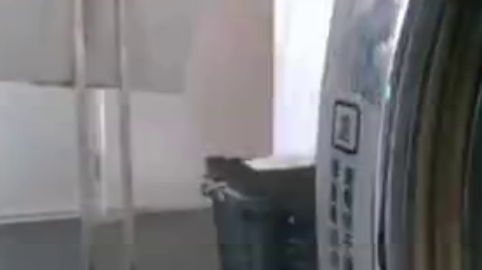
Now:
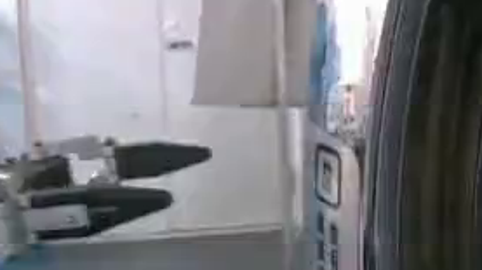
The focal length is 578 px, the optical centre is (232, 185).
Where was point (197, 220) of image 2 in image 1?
out of view
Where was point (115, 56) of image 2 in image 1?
out of view
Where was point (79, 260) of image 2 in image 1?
out of view
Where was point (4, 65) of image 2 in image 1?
out of view
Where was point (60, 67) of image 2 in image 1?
out of view
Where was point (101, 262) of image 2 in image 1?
out of view
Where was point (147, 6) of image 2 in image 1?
out of view
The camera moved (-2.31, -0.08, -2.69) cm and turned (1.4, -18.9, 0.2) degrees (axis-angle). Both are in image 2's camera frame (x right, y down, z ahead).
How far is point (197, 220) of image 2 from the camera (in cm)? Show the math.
Match in image 1: out of view, so can't triangulate
Estimated depth ~ 327.3 cm
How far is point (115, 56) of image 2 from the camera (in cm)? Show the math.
Match in image 1: out of view, so can't triangulate
Estimated depth ~ 319.5 cm
